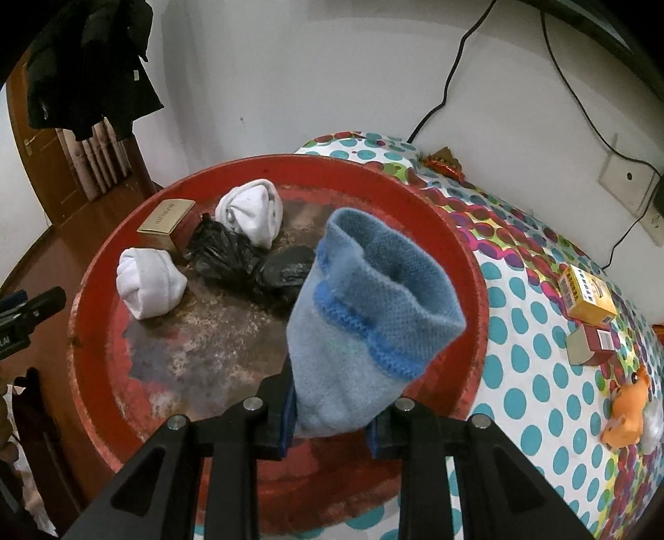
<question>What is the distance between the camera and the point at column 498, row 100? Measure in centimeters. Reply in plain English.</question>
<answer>Along the camera's viewing axis, the point at column 498, row 100 is 21.2 centimeters out.</answer>
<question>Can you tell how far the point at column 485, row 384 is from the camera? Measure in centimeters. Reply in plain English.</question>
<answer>The point at column 485, row 384 lies at roughly 14.4 centimeters from the camera.</answer>
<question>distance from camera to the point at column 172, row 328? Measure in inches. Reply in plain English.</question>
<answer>The distance between the lens and the point at column 172, row 328 is 6.6 inches.</answer>
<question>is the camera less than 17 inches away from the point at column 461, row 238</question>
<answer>yes</answer>
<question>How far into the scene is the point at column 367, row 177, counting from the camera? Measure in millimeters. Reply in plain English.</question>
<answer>The point at column 367, row 177 lies at roughly 247 millimeters from the camera.</answer>
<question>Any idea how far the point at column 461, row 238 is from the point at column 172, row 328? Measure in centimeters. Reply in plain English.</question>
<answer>Going straight from the point at column 461, row 238 to the point at column 172, row 328 covers 23.6 centimeters.</answer>
